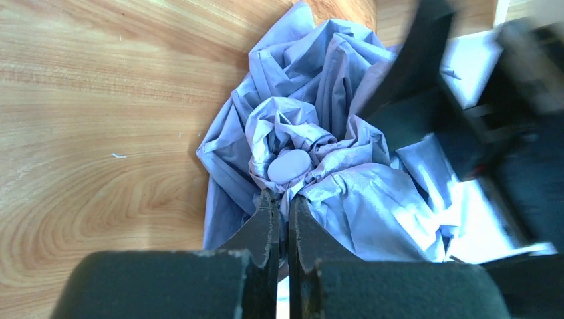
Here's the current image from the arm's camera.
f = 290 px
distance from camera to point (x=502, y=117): 133 millimetres
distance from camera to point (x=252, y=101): 194 millimetres
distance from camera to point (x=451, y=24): 122 millimetres
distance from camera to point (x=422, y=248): 145 millimetres
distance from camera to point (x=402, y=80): 144 millimetres
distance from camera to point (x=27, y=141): 107 millimetres
